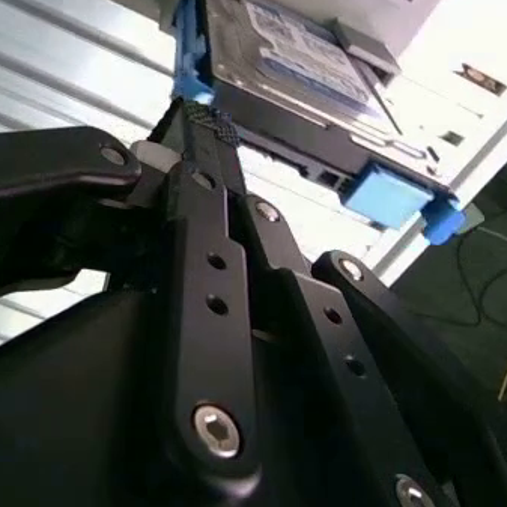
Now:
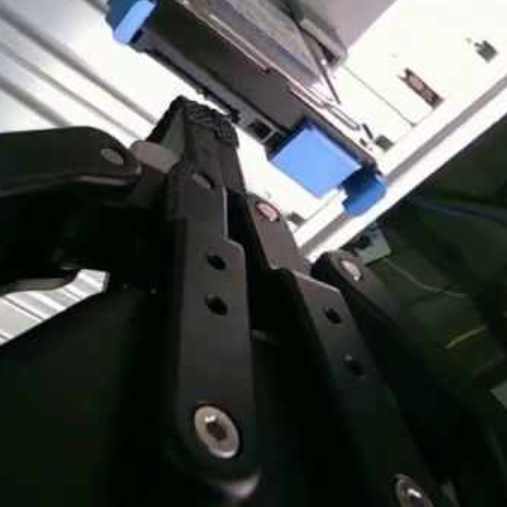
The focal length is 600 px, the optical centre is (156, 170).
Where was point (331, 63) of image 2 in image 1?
[385, 82]
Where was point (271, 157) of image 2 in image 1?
[345, 201]
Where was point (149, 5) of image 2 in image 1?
[208, 96]
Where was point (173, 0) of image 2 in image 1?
[228, 85]
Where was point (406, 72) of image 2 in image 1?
[464, 67]
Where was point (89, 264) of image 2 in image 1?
on the gripper
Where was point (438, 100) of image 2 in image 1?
[502, 87]
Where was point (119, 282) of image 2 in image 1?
on the gripper
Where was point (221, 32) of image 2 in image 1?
[277, 102]
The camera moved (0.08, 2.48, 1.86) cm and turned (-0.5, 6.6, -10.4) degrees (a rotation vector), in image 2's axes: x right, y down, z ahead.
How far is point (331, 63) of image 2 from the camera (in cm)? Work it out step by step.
Match in image 1: (385, 82)
Lens distortion: small
Without the rotation = (385, 82) rotated by (0.5, -6.6, 10.4) degrees = (321, 115)
Parallax in y = 115 − 63 = 52 px
Pixels from centre = 115 − 170 = -55 px
Depth = (focal length × move down − pixels from centre × move ahead) ÷ parallax = (600 × 2.48 − (-55) × 1.86) ÷ 52 = (1488 − (-102.3)) ÷ 52 = 1590.3 ÷ 52 = 30.6 cm
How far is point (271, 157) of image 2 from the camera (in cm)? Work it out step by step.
Match in image 1: (345, 201)
Lens distortion: small
Without the rotation = (345, 201) rotated by (0.5, -6.6, 10.4) degrees = (264, 221)
Parallax in y = 221 − 157 = 64 px
Pixels from centre = 221 − 170 = 51 px
Depth = (focal length × move down − pixels from centre × move ahead) ÷ parallax = (600 × 2.48 − 51 × 1.86) ÷ 64 = (1488 − 94.86) ÷ 64 = 1393.14 ÷ 64 = 21.8 cm
